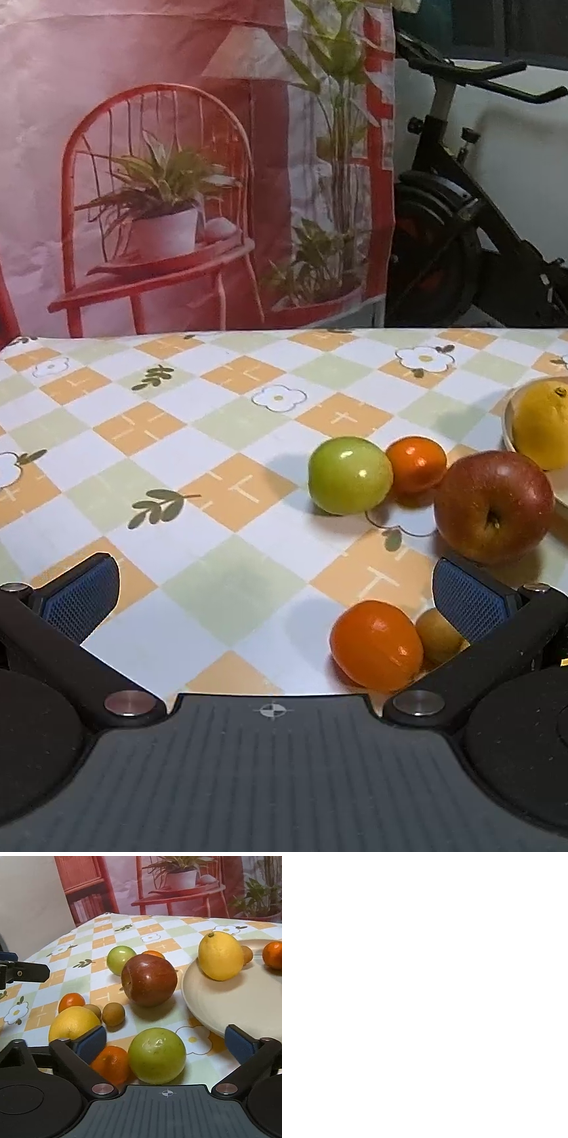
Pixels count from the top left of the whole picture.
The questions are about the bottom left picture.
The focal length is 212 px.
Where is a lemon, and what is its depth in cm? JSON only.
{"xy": [220, 956], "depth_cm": 23.0}
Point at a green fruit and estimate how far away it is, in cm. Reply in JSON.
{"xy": [157, 1055], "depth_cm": 14.8}
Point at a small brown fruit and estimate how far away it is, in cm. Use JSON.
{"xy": [247, 955], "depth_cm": 26.8}
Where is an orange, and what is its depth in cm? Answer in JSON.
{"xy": [111, 1064], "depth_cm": 16.0}
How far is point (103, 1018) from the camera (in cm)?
22.7
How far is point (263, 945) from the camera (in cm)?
28.7
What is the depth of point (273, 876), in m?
0.94
